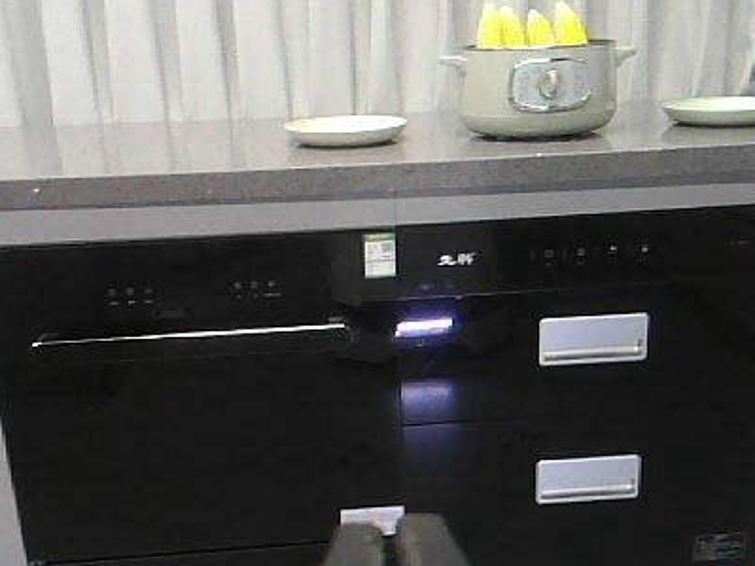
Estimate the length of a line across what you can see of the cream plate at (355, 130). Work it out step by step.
Real size ~ 17.9 cm
Endpoints: (286, 130), (402, 130)
Apparent size = 402 - 286 = 116 px
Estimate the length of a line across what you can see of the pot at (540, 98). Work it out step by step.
Real size ~ 12.8 cm
Endpoints: (538, 46), (543, 137)
Apparent size = sqrt((543 - 538)**2 + (137 - 46)**2) = 91 px
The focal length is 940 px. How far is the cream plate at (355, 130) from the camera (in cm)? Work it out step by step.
Depth = focal length * real size / apparent size = 940 * 17.9 / 116 = 145.1 cm
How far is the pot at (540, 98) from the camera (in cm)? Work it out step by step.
Depth = focal length * real size / apparent size = 940 * 12.8 / 91 = 132.2 cm
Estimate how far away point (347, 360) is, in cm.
138.2
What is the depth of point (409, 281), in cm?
134.8
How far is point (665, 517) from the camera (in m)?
1.536
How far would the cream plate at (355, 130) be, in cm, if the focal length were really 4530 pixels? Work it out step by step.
Depth = focal length * real size / apparent size = 4530 * 17.9 / 116 = 699.0 cm
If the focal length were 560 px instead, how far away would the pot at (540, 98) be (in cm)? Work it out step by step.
Depth = focal length * real size / apparent size = 560 * 12.8 / 91 = 78.8 cm
